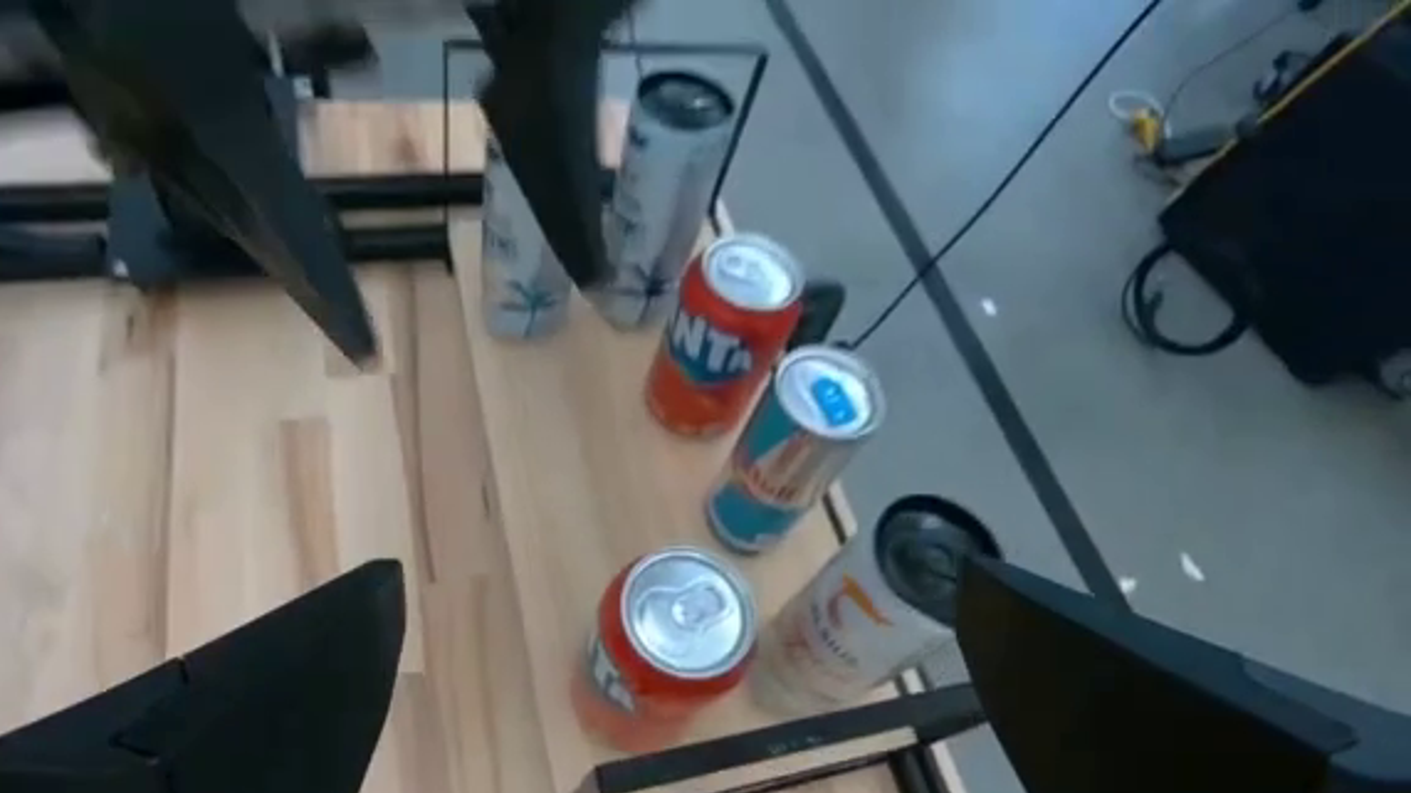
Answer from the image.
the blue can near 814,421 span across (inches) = 2.0
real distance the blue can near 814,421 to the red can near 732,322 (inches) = 3.1
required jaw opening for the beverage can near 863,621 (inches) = 2.0
